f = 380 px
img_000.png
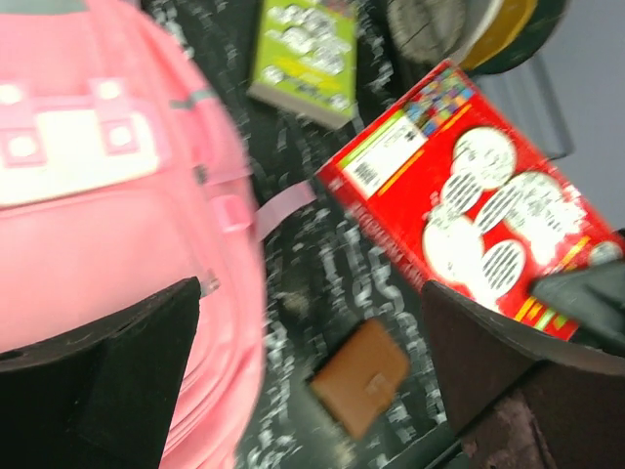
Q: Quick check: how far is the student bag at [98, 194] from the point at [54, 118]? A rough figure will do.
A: about 0.06 m
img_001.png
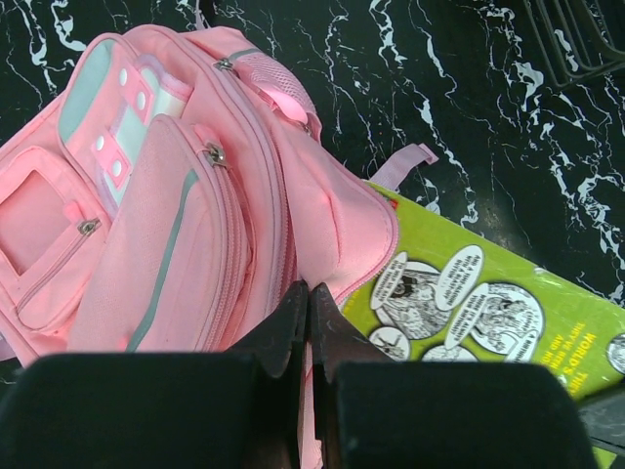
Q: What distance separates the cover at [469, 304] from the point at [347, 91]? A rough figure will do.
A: about 0.29 m
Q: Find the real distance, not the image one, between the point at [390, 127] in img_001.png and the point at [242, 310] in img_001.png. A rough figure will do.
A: about 0.33 m
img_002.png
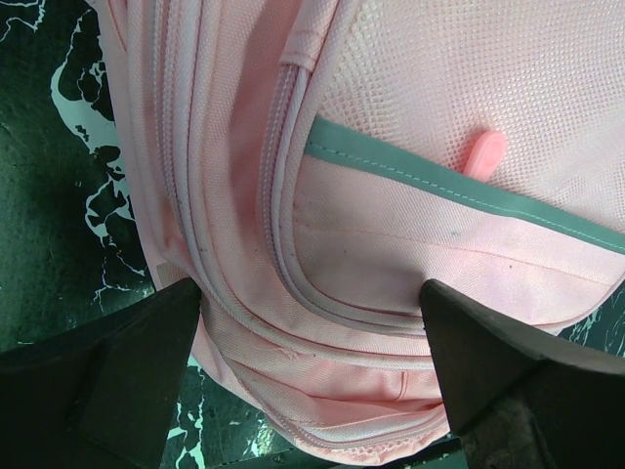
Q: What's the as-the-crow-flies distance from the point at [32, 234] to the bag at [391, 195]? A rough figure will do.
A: about 0.14 m
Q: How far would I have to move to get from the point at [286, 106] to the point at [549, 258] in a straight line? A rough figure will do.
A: about 0.14 m
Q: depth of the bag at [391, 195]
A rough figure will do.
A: about 0.13 m
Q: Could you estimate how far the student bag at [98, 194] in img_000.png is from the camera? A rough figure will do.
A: about 0.25 m
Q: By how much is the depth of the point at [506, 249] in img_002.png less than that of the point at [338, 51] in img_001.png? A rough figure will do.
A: 0.28 m
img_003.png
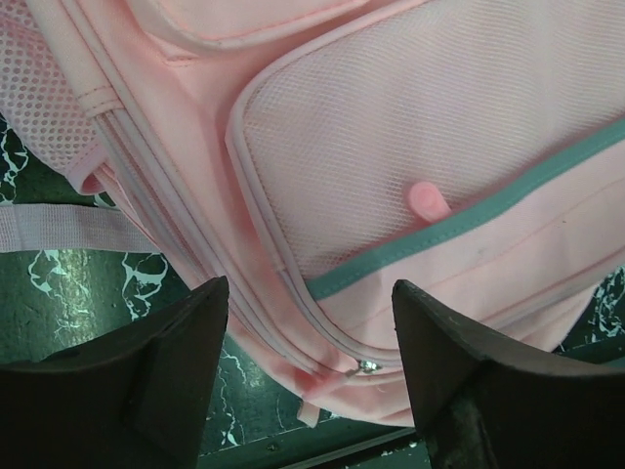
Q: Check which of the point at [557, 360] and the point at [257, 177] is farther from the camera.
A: the point at [257, 177]
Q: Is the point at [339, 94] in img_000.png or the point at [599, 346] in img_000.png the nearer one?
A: the point at [599, 346] in img_000.png
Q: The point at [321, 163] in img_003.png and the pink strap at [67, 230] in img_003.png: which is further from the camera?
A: the pink strap at [67, 230] in img_003.png
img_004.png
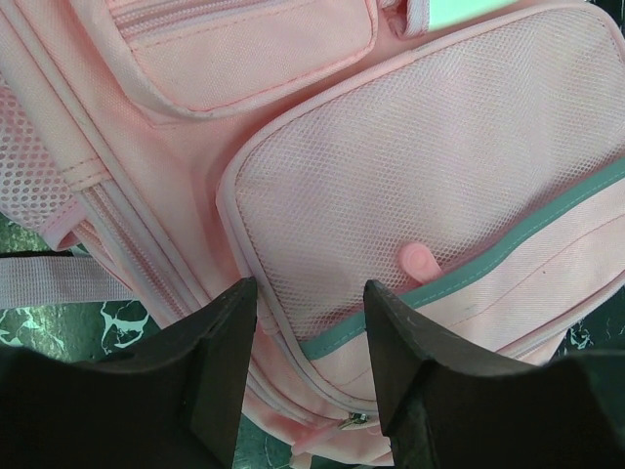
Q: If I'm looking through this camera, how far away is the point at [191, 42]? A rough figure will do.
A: about 0.12 m
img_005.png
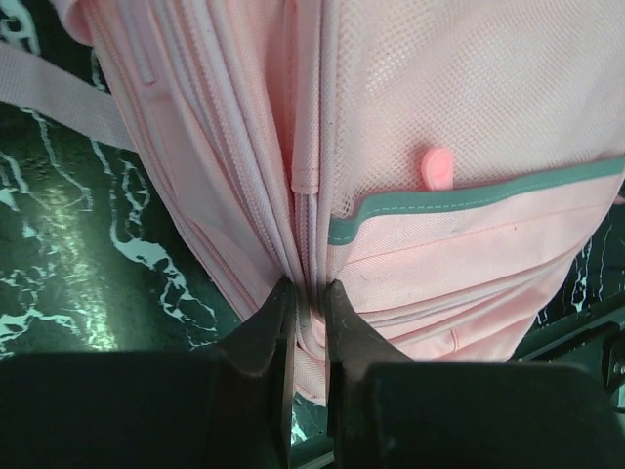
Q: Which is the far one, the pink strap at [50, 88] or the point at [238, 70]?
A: the pink strap at [50, 88]
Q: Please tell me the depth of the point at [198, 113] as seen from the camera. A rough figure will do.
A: about 0.13 m
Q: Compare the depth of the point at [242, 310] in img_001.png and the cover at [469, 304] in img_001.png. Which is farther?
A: the cover at [469, 304] in img_001.png
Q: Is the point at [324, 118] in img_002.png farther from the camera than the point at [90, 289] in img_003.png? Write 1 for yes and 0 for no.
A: 0
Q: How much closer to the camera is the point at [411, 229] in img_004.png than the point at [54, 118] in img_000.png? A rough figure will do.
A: 0.08 m
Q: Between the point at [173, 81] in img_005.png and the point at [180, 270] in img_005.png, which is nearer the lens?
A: the point at [173, 81] in img_005.png
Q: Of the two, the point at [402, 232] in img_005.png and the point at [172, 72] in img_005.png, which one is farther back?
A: the point at [402, 232] in img_005.png
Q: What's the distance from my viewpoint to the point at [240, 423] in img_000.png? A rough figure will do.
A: about 0.28 m
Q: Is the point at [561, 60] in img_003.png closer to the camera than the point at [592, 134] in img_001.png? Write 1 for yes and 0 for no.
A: 1
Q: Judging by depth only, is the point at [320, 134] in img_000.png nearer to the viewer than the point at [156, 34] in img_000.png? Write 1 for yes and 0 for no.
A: 0
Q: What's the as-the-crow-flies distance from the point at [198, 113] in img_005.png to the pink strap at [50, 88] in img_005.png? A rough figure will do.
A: about 0.12 m
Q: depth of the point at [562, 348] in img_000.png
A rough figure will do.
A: about 0.08 m
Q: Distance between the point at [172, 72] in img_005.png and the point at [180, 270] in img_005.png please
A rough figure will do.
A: about 0.13 m
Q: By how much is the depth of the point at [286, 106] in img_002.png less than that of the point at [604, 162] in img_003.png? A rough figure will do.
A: 0.07 m
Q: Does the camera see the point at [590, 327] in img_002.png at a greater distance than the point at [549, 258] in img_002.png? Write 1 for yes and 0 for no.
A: 1
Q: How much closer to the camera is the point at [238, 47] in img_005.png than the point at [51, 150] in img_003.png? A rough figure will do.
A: 0.06 m
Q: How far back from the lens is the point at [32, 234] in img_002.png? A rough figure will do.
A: about 0.15 m
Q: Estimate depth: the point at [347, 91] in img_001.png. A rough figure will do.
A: about 0.43 m
